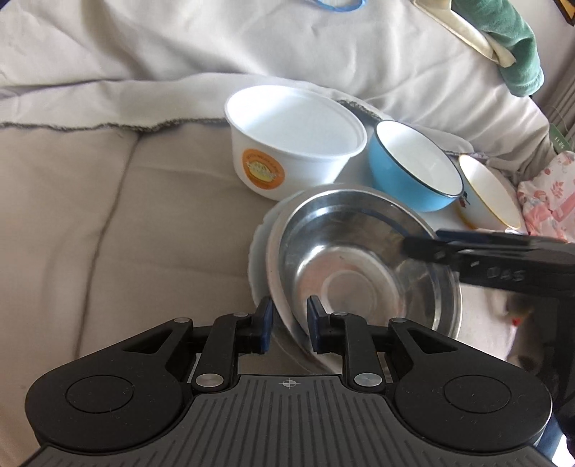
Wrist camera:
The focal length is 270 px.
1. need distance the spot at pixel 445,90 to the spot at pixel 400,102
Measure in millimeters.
118 millimeters
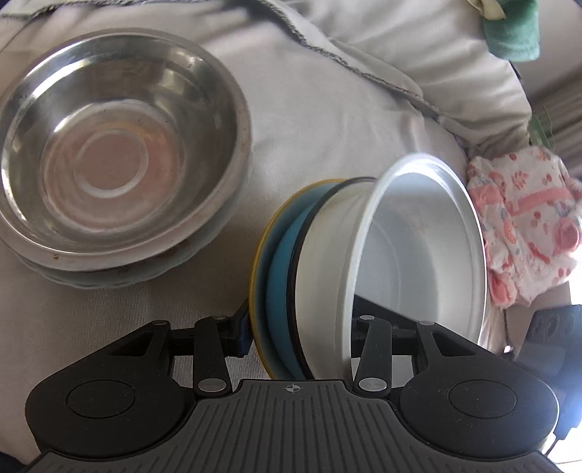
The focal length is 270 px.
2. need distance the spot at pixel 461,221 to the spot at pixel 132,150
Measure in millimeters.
225 millimeters
